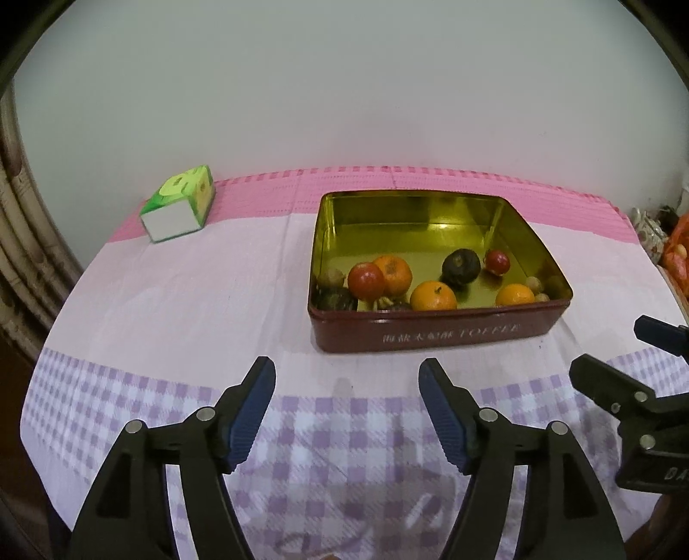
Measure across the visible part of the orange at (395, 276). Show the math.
True span: about 3.9 cm
Edges: (388, 254), (401, 296)
Span in pixels = sqrt((401 - 388)^2 + (296 - 254)^2) = 44 px
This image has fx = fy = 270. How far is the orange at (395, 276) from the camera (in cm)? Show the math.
Distance = focal length * true span / span in pixels = 270 * 3.9 / 44 = 23.9 cm
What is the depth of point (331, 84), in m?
0.336
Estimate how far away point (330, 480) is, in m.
0.143
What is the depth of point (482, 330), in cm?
18.9
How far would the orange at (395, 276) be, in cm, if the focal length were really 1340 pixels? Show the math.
Distance = focal length * true span / span in pixels = 1340 * 3.9 / 44 = 118.8 cm
